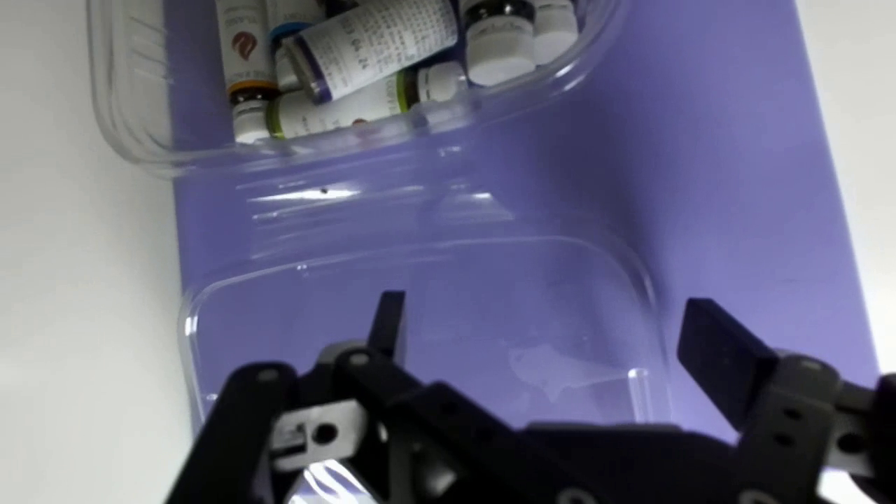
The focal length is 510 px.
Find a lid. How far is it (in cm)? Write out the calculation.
Position in the image: (250, 123)
Edge pixels: (249, 101), (252, 142)
Size in the image = √((252 - 249)² + (142 - 101)²) = 41 px
Real size ≈ 1.6 cm
Distance = focal length · real size / size in the image = 510 · 1.6 / 41 = 19.9 cm
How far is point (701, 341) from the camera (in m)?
0.149
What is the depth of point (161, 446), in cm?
24.8
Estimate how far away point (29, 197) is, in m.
0.290
